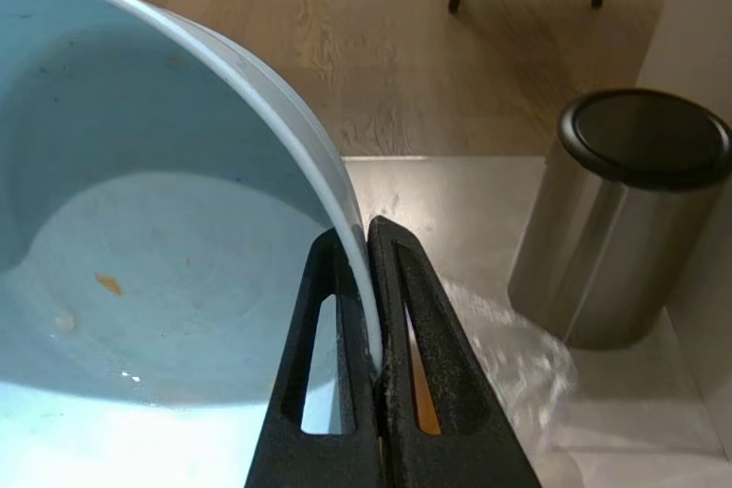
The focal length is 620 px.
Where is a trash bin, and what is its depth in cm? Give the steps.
Position in the image: (643, 157)
Edges: (543, 179), (689, 254)
Size in pixels = sqrt((689 - 543)^2 + (254 - 179)^2) = 164 px
Real size ≈ 19.9 cm
Distance = focal length * real size / size in pixels = 620 * 19.9 / 164 = 75.2 cm
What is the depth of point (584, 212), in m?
0.752
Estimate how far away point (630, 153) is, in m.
0.720
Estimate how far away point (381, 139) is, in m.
1.294
